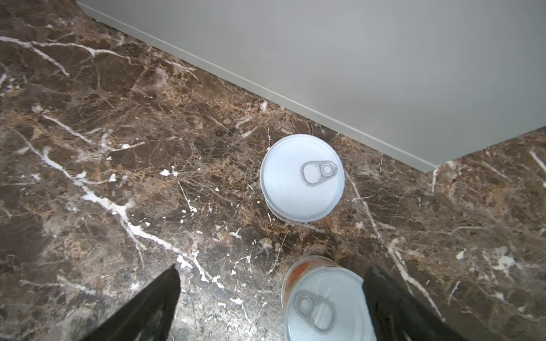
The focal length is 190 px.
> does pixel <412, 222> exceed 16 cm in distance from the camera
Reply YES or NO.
YES.
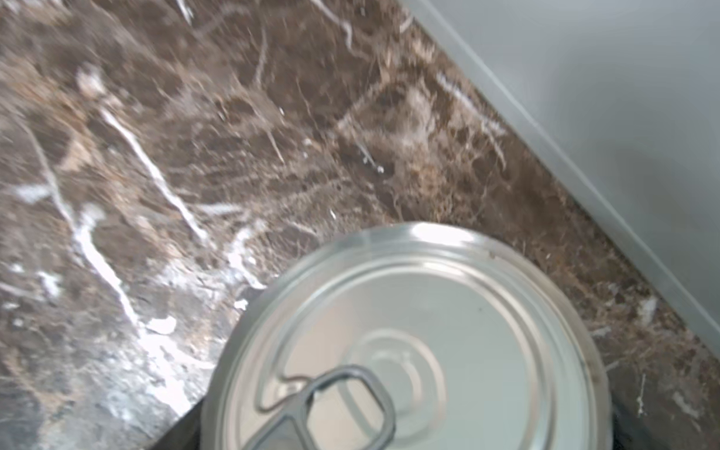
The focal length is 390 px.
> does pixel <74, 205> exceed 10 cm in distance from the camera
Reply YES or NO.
YES.
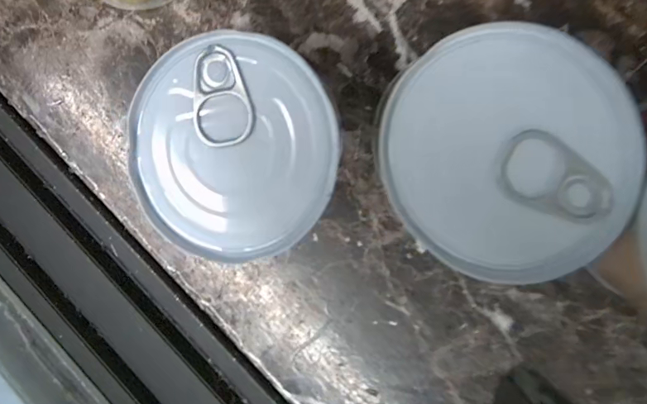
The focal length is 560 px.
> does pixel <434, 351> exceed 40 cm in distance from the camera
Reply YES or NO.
NO.
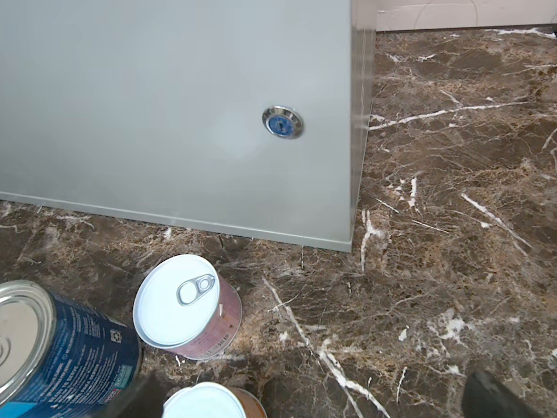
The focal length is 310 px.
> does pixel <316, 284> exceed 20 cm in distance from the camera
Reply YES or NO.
YES.
